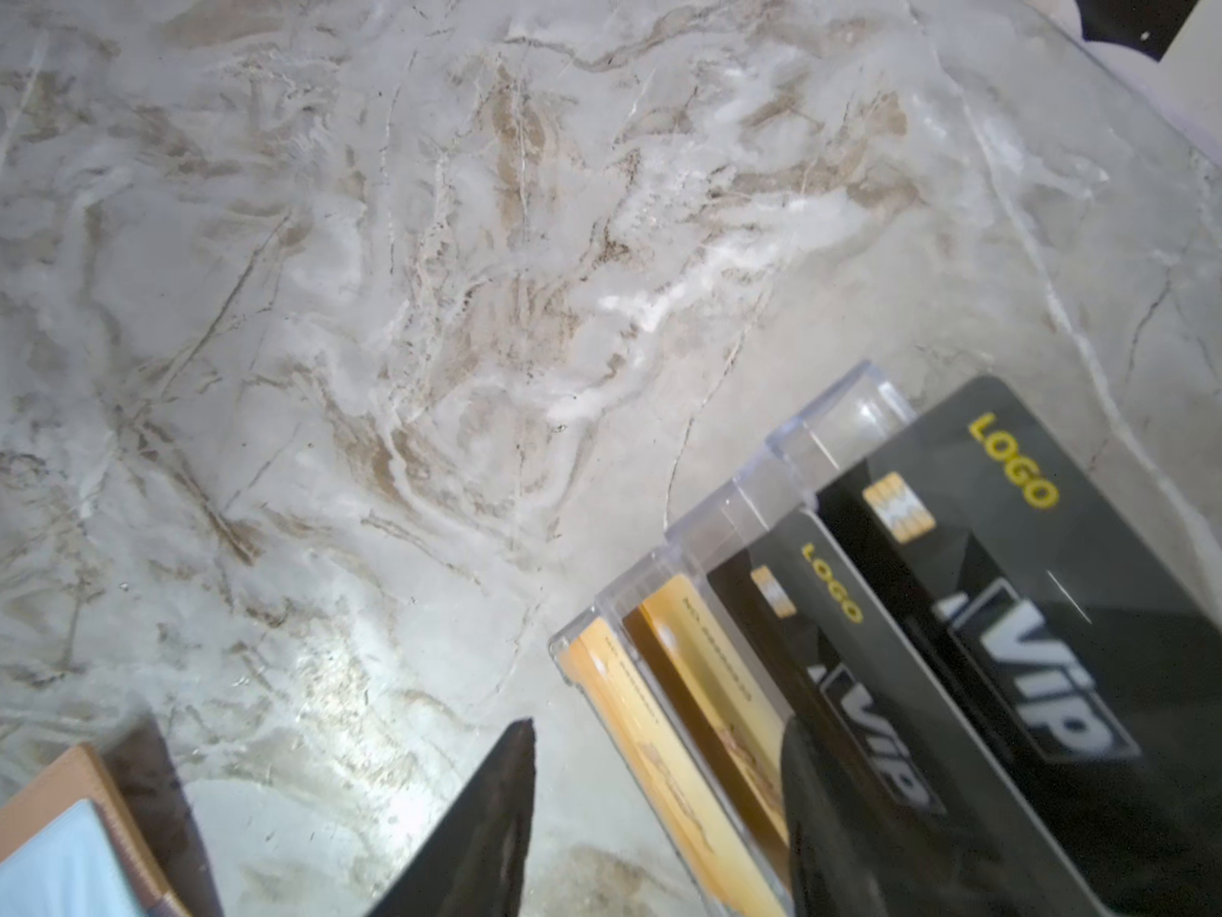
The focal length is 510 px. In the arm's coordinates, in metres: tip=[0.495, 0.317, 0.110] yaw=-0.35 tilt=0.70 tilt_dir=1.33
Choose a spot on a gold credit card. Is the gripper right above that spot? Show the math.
Gold credit card: pixel (595, 660)
Spot straight below the gripper: (669, 701)
Error right in the image: about -0.021 m
Error up in the image: about 0.007 m
Image right, in the arm's axes = (cos(yaw), sin(yaw)) = (cos(-0.35), sin(-0.35)) = (0.939, -0.343)
Image up, in the arm's axes = (-sin(yaw), cos(yaw)) = (0.343, 0.939)
Move = error right * image right + error up * image up = -0.021 * (0.939, -0.343) + 0.007 * (0.343, 0.939) = (-0.017, 0.014) m
Target = tip + move = (0.495, 0.317) + (-0.017, 0.014) = (0.478, 0.331) m
Length of the move = sqrt((-0.017)^2 + 0.014^2) = 0.022 m
Lined up (within 0.02 m)? 0.022 >= 0.02, so no
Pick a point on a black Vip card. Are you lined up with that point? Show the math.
Black Vip card: pixel (1181, 785)
Spot straight below the gripper: (669, 701)
Error right in the image: about 0.080 m
Error up in the image: about -0.001 m
Image right, in the arm's axes = (cos(yaw), sin(yaw)) = (cos(-0.35), sin(-0.35)) = (0.939, -0.343)
Image up, in the arm's axes = (-sin(yaw), cos(yaw)) = (0.343, 0.939)
Move = error right * image right + error up * image up = 0.080 * (0.939, -0.343) + (-0.001) * (0.343, 0.939) = (0.075, -0.028) m
Target = tip + move = (0.495, 0.317) + (0.075, -0.028) = (0.570, 0.289) m
Length of the move = sqrt(0.075^2 + (-0.028)^2) = 0.080 m
Lined up (within 0.02 m)? 0.080 >= 0.02, so no
